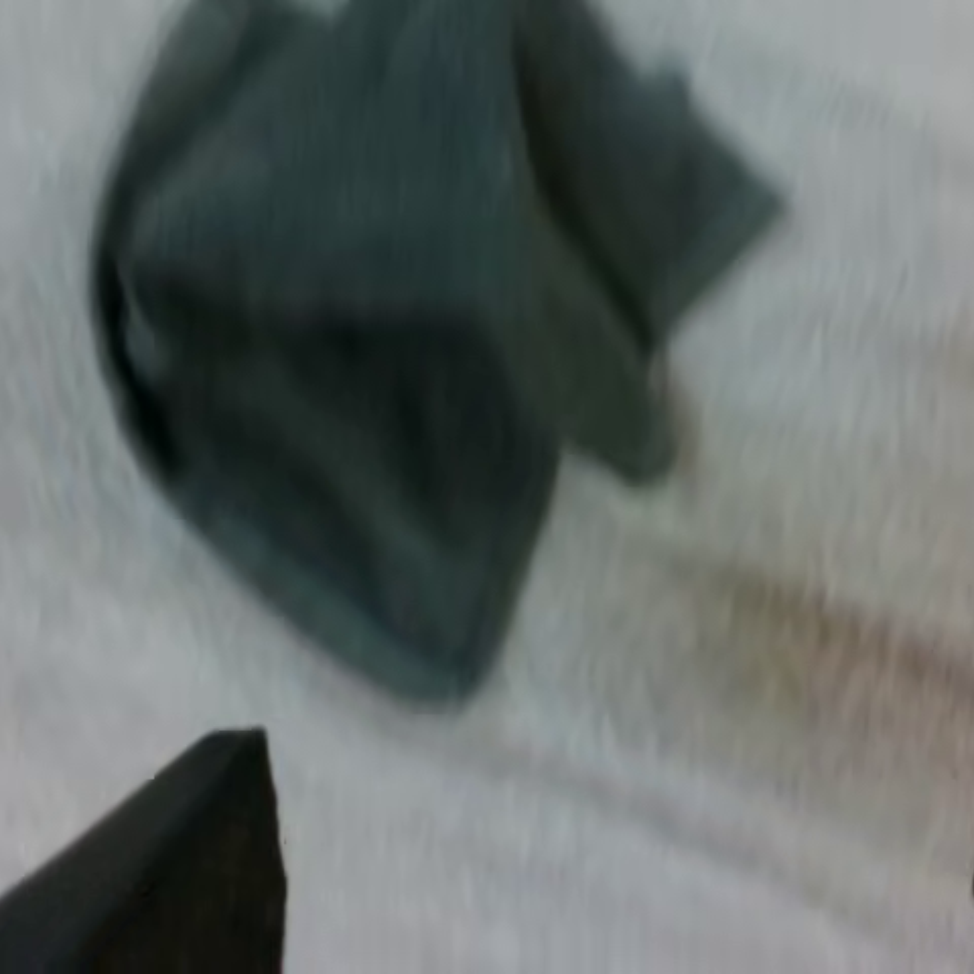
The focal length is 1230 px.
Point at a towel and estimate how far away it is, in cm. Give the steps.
Location: (382, 348)
Edge pixels: (156, 66), (635, 480)
Apparent size = √((635 − 156)² + (480 − 66)²) = 633 px
Actual size ≈ 15.1 cm
Depth = focal length × actual size ÷ apparent size = 1230 × 15.1 ÷ 633 = 29.3 cm
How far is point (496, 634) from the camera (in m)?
0.28
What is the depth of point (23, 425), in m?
0.29
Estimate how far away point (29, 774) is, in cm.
28.5
